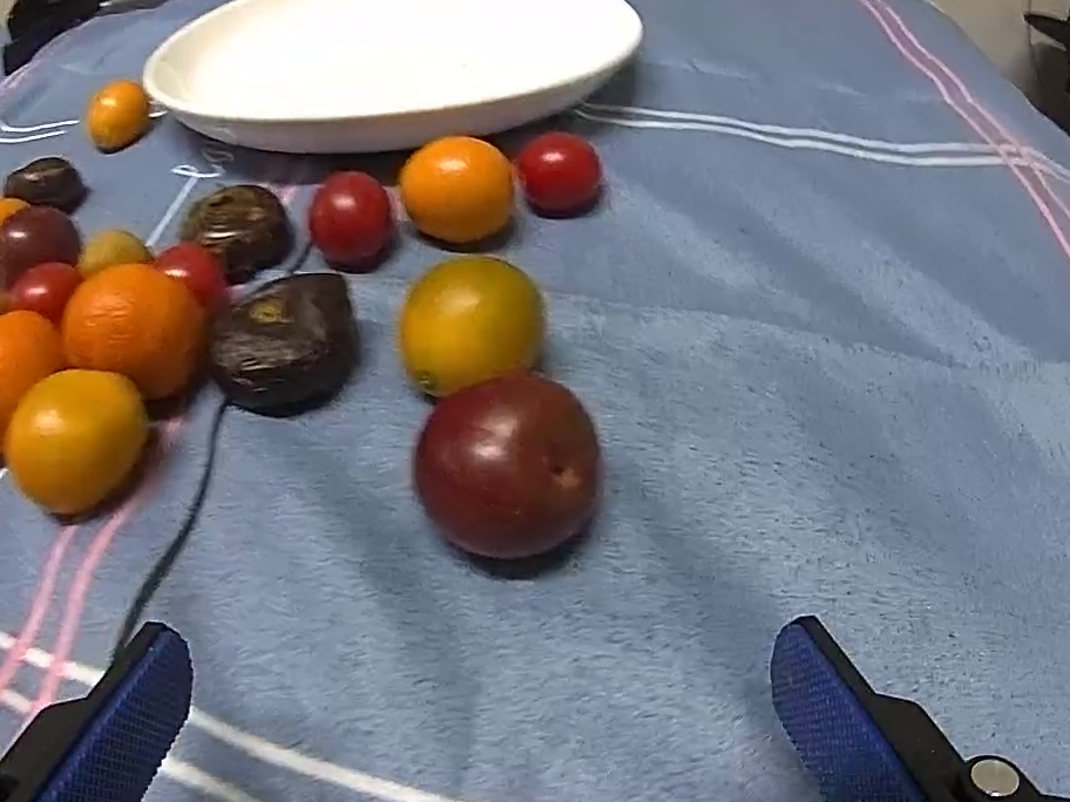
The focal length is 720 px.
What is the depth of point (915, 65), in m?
0.357
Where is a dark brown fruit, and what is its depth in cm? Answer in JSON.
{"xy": [510, 447], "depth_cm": 14.7}
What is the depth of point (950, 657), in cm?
13.8
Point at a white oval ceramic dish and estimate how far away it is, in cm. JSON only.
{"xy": [373, 55], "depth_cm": 36.8}
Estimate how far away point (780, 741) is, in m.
0.131
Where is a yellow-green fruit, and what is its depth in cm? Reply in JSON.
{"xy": [113, 246], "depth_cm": 22.7}
